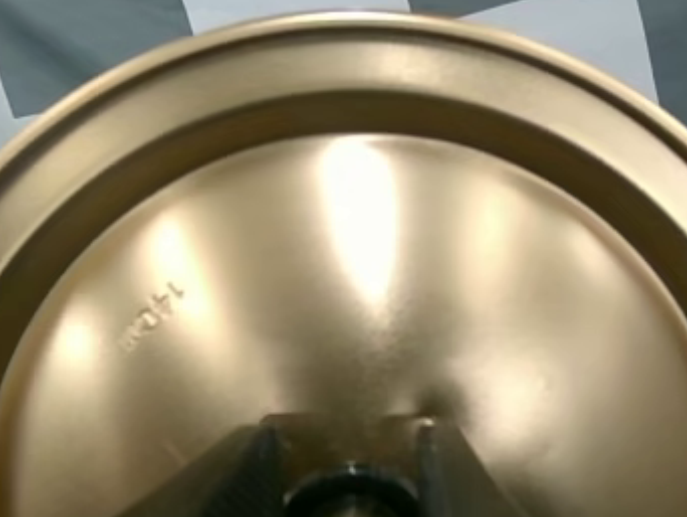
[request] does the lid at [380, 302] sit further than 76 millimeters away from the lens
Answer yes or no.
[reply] yes
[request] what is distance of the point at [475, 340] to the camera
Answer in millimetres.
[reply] 145 millimeters
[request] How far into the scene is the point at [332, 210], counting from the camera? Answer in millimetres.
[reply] 150 millimeters
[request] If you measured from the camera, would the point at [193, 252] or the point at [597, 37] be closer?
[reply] the point at [193, 252]
